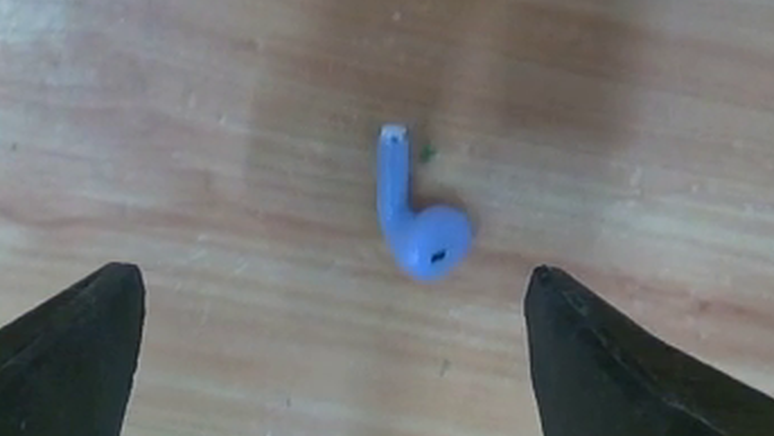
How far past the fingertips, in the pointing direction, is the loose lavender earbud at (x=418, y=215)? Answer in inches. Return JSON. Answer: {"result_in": 1.2}
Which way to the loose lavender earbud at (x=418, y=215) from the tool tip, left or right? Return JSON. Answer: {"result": "right"}
